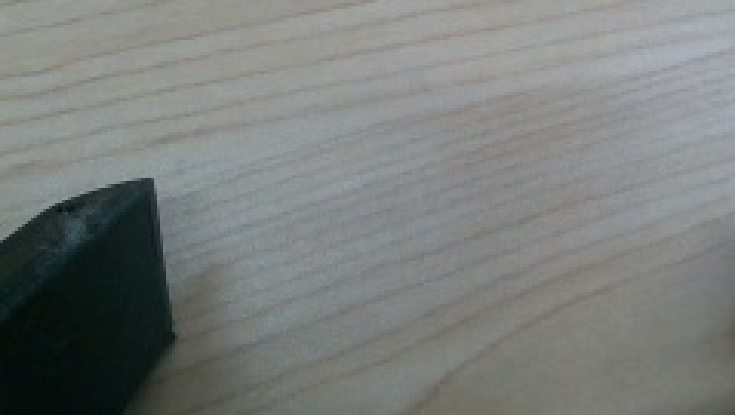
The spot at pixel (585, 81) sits 11.0 centimeters from the camera.
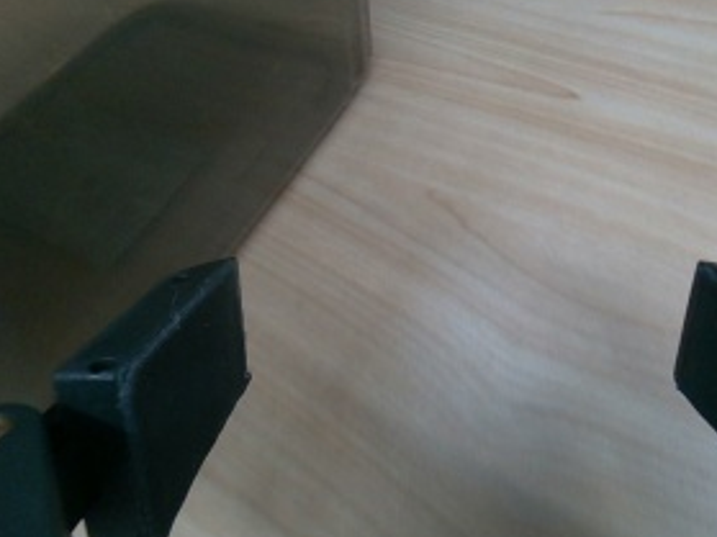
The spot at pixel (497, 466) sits 12.4 centimeters from the camera.
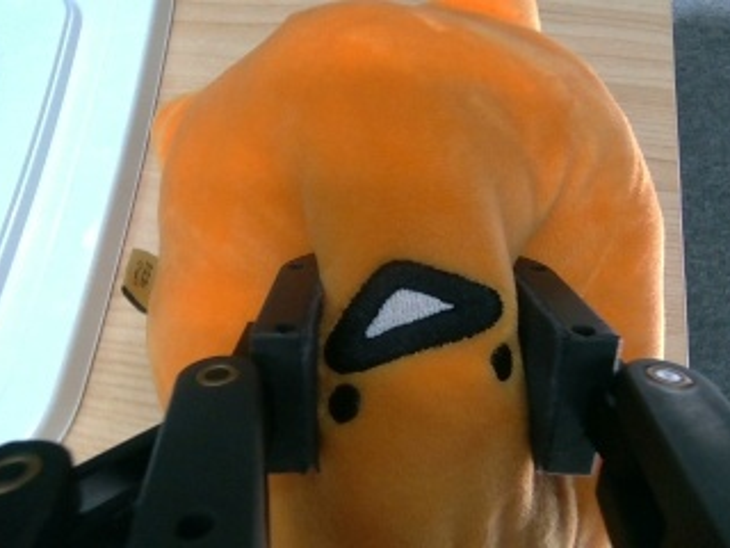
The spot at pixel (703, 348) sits 75.3 centimeters from the camera.
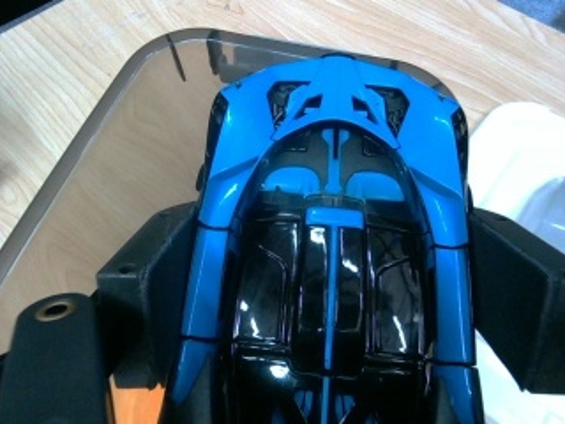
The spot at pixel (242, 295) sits 8.3 centimeters from the camera.
